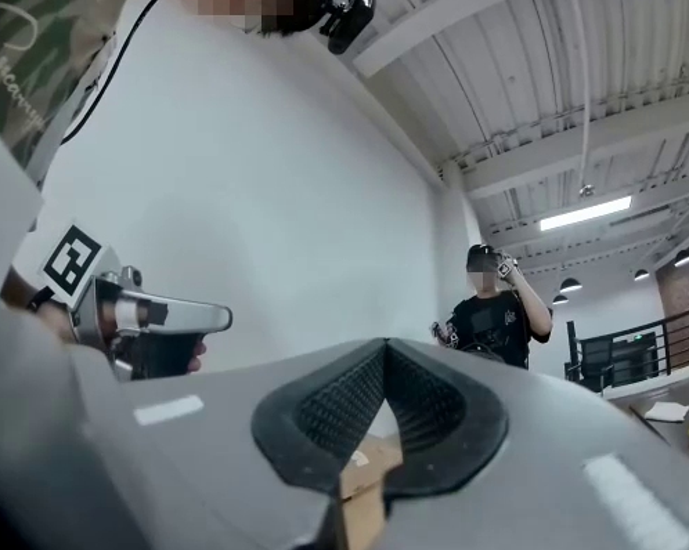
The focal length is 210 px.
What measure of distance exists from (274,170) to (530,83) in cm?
200.0

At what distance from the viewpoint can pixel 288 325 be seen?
0.701 m

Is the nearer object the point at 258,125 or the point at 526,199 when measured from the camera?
the point at 258,125

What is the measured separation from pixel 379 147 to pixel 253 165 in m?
0.937

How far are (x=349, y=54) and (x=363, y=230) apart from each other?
1.187 metres

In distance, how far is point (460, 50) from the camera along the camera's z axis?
0.785m

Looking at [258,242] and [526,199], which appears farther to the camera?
[526,199]

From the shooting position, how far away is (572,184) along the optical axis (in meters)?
1.549

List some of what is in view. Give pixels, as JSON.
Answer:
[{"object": "cardboard box", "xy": [357, 499]}]

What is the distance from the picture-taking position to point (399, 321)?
1102 mm

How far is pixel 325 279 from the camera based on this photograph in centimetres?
82.5

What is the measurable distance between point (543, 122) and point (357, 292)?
221.5 cm

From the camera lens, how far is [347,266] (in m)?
0.915

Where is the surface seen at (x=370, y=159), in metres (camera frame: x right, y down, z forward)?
(0.138, -0.700, 1.142)

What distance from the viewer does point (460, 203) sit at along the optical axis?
1617mm

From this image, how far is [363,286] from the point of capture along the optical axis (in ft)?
3.144

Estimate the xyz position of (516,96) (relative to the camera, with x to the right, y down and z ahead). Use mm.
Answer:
(1349, -1430, 937)

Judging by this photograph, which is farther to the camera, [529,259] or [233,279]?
[529,259]
